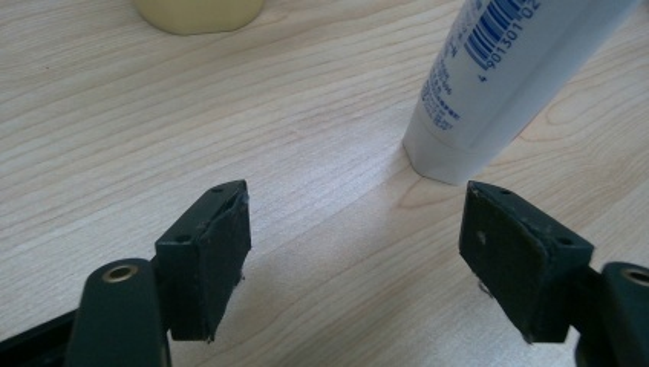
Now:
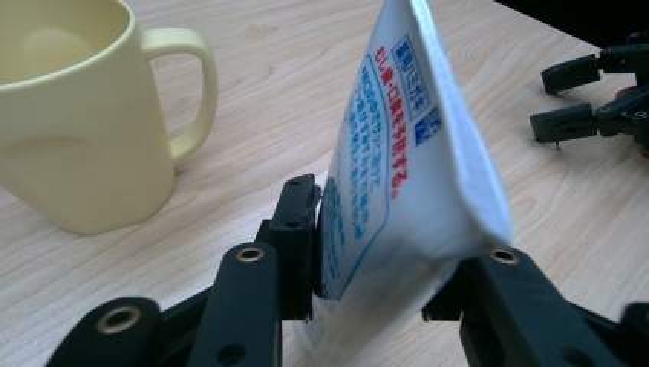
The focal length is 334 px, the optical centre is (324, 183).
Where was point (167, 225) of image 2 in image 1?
[259, 37]
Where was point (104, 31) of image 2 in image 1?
out of view
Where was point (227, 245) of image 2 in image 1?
[323, 61]
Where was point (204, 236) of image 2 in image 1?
[299, 50]
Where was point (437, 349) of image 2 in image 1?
[552, 178]
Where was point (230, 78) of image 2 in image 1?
out of view
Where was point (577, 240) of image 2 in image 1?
out of view
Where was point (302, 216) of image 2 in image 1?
on the gripper
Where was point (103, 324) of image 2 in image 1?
on the gripper
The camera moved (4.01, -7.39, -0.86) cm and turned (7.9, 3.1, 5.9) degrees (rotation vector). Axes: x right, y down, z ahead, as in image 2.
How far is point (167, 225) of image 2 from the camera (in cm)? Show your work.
Same point in image 1: (259, 37)
Lens distortion: small
Without the rotation = (259, 37) rotated by (-7.9, -3.1, -5.9) degrees = (232, 95)
Shift in y = 95 - 225 = -130 px
Pixels from centre = 95 - 183 = -88 px
Depth = (focal length * move down - pixels from centre * move ahead) / shift = (334 * (-7.39) - (-88) * (-0.86)) / (-130) = (-2468.26 - 75.68) / (-130) = -2543.94 / (-130) = 19.6 cm
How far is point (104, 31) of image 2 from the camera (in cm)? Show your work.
Same point in image 1: out of view, so can't triangulate
Depth ≈ 16.6 cm
